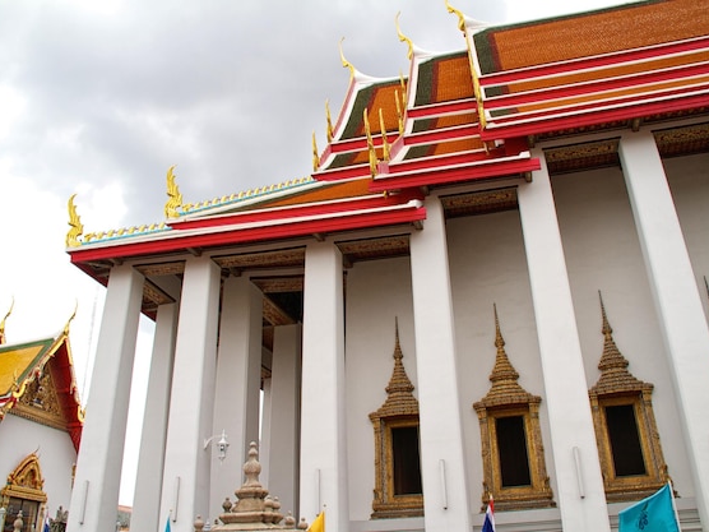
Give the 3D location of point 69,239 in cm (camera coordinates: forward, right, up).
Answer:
(997, -432, 41)

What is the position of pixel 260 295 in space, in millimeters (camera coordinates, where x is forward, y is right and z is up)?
(11042, -1583, -495)

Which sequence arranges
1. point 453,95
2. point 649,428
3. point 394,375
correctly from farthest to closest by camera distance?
point 453,95 → point 394,375 → point 649,428

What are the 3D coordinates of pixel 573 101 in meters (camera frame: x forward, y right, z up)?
(9.63, 3.24, 2.44)

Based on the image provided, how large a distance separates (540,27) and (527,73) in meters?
2.99

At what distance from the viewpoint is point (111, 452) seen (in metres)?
8.76

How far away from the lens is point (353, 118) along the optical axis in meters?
14.2

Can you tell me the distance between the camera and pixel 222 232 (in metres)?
9.36

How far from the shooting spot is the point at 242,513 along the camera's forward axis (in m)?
4.76

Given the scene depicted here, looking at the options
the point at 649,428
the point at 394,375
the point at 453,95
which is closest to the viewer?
the point at 649,428

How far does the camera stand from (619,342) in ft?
28.3

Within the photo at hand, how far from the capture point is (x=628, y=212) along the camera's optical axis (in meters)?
9.34

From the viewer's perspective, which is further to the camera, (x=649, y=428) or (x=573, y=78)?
(x=573, y=78)

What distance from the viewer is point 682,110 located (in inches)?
323

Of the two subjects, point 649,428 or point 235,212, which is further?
point 235,212

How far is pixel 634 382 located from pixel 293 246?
497 cm

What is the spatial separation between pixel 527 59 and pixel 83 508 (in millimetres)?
10093

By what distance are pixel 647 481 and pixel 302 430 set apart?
424 centimetres

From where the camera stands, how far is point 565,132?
8.81m

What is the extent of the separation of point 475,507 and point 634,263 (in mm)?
3960

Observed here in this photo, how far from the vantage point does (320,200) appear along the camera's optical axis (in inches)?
387

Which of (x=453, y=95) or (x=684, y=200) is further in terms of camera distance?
(x=453, y=95)

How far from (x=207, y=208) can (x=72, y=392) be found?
7.03 metres
